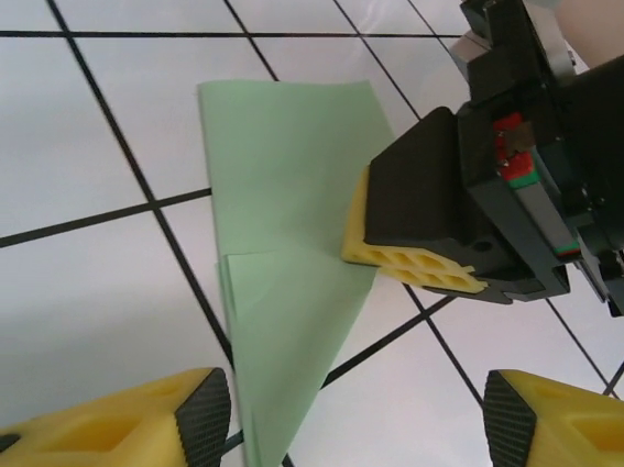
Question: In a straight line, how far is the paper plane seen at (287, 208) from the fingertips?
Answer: Close to 0.137 m.

